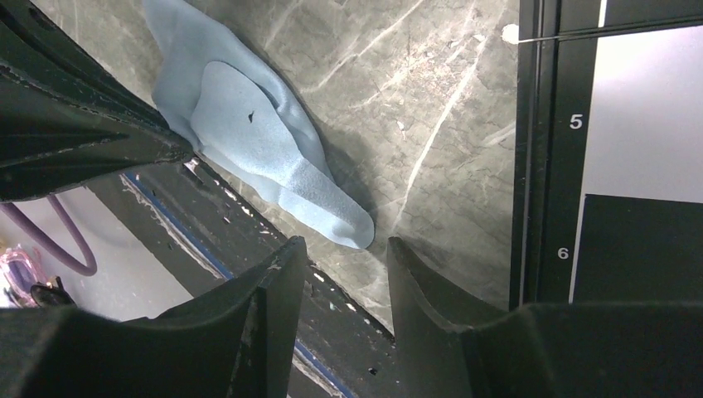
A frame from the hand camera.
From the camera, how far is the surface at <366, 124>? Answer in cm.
About 13.8 centimetres.
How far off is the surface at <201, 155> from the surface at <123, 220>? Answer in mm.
About 137 millimetres.
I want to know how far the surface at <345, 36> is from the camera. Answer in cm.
About 12.8 centimetres.
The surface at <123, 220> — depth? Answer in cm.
About 28.5 centimetres.
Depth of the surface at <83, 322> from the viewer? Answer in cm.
About 3.5 centimetres.
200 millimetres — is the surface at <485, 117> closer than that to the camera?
Yes.
